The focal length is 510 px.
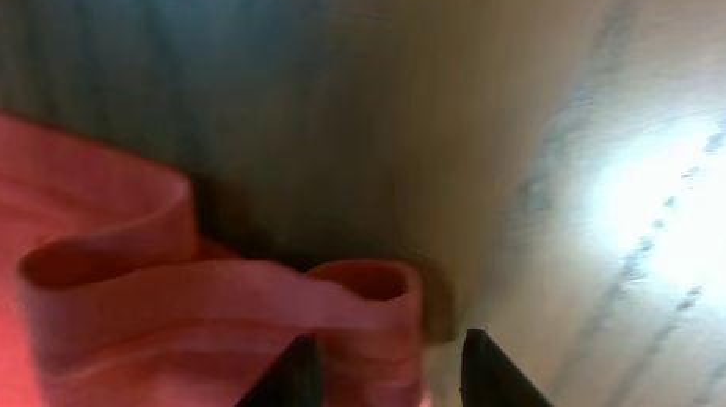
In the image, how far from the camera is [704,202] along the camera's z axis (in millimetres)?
84

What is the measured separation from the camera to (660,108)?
79 mm

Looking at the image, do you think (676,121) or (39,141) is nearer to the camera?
(676,121)

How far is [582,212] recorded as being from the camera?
0.290 feet

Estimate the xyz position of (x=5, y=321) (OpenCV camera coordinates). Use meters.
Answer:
(-0.079, 0.026, 0.117)

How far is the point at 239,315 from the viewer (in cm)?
9.6

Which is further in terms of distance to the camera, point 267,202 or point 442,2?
point 267,202

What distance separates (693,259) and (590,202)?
2.2 cm

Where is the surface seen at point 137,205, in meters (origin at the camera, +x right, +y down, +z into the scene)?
(-0.043, 0.000, 0.099)

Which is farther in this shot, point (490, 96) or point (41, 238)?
point (41, 238)

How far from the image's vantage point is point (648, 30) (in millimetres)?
75

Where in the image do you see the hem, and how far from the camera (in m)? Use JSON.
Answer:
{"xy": [206, 298], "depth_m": 0.094}

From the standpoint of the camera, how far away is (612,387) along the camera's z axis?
0.102 metres

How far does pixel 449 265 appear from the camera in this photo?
9.8 cm

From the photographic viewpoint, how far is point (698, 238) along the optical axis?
8.6 cm

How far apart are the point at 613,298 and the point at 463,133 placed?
0.043 metres

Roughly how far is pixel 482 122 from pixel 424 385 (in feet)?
0.194

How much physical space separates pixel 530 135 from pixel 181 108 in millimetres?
63
